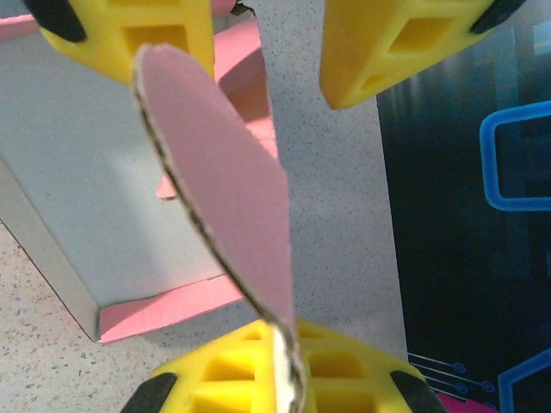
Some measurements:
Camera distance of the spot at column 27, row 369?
8.9in.

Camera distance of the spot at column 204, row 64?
2.5in.

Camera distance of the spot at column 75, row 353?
9.7in.

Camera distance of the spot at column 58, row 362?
9.4in.

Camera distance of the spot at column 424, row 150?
19.9in.

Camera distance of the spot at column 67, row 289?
9.2in.

